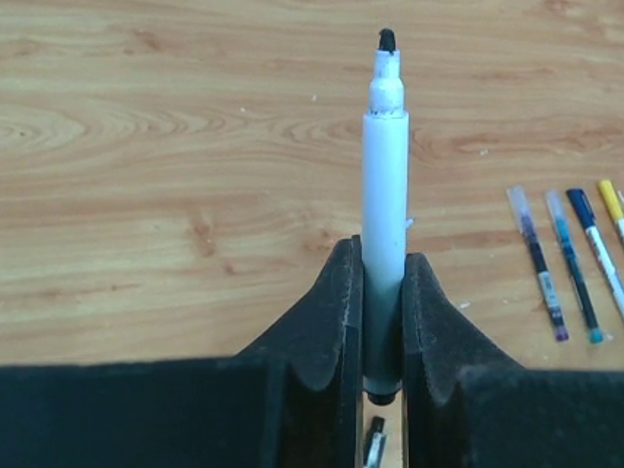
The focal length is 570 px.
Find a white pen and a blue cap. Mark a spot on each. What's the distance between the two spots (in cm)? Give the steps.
White pen: pixel (387, 118), depth ≈ 10.7 cm
Blue cap: pixel (576, 194), depth ≈ 54.2 cm
Offset in the image plane ≈ 17.9 cm
Depth offset = 54.2 - 10.7 = 43.5 cm
Total distance = √(offset in the image plane² + depth offset²) = √(17.9² + 43.5²) = 47.0 cm
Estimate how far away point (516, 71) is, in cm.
60.4
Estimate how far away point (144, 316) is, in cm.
38.2
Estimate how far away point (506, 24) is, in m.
0.633
